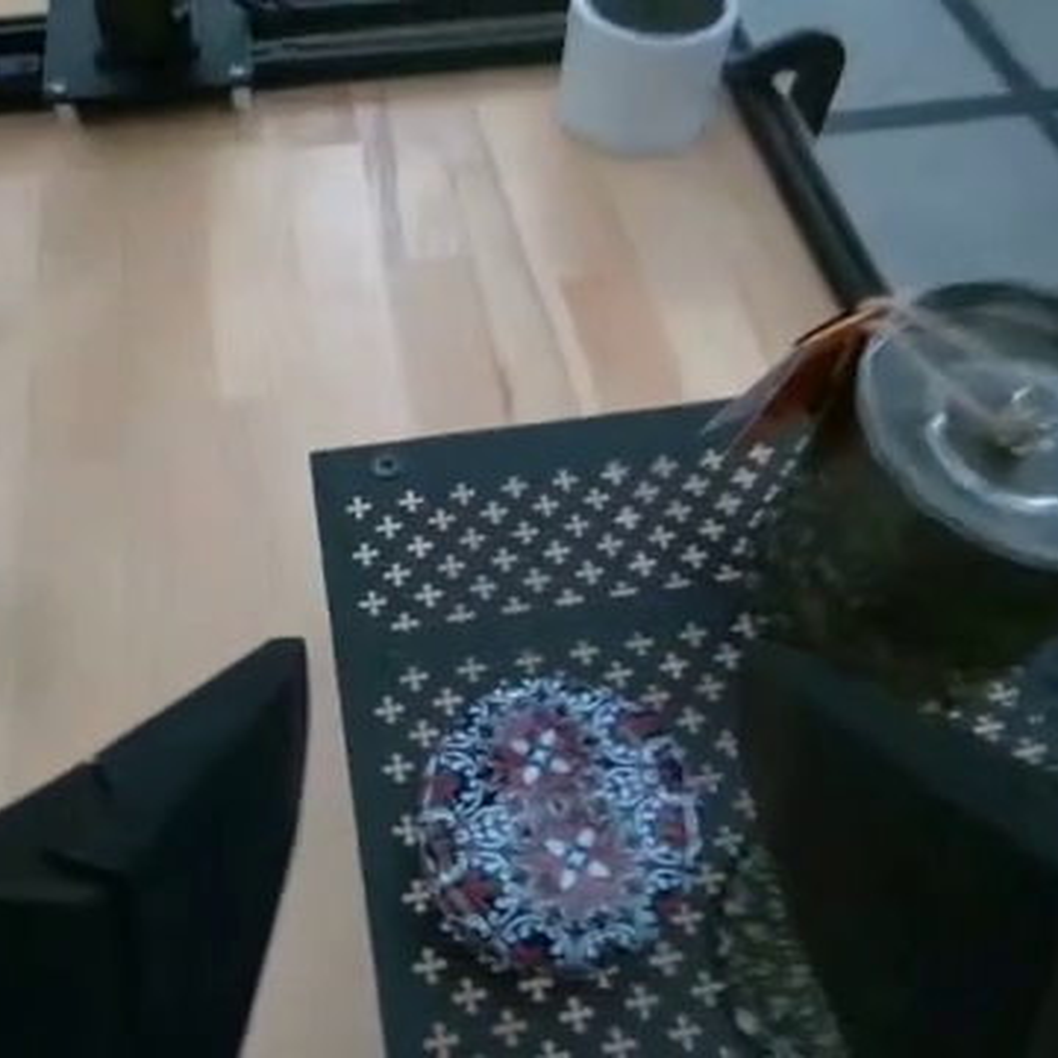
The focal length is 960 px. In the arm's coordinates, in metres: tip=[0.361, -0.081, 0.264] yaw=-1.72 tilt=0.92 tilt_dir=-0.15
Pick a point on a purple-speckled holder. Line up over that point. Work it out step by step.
Purple-speckled holder: pixel (551, 824)
Going straight down, the gripper lands at: (491, 879)
Offset right in the image ≈ 0.013 m
Offset up in the image ≈ 0.011 m
Image right, in the arm's axes = (cos(yaw), sin(yaw)) = (cos(-1.72), sin(-1.72)) = (-0.149, -0.989)
Image up, in the arm's axes = (-sin(yaw), cos(yaw)) = (0.989, -0.149)
Move = offset right * image right + offset up * image up = 0.013 * (-0.149, -0.989) + 0.011 * (0.989, -0.149) = (0.009, -0.014) m
New position = tip + move = (0.361, -0.081) + (0.009, -0.014) = (0.370, -0.095) m
Length of the move = sqrt(0.009^2 + (-0.014)^2) = 0.017 m
Lined up before the move (within 0.02 m)? 0.017 < 0.02, so yes
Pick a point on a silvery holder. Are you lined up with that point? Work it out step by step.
Silvery holder: pixel (991, 456)
Going straight down, the gripper lands at: (491, 879)
Offset right in the image ≈ 0.106 m
Offset up in the image ≈ 0.078 m
Image right, in the arm's axes = (cos(yaw), sin(yaw)) = (cos(-1.72), sin(-1.72)) = (-0.149, -0.989)
Image up, in the arm's axes = (-sin(yaw), cos(yaw)) = (0.989, -0.149)
Move = offset right * image right + offset up * image up = 0.106 * (-0.149, -0.989) + 0.078 * (0.989, -0.149) = (0.061, -0.116) m
New position = tip + move = (0.361, -0.081) + (0.061, -0.116) = (0.422, -0.197) m
Length of the move = sqrt(0.061^2 + (-0.116)^2) = 0.131 m
Lined up (within 0.02 m)? 0.131 >= 0.02, so no
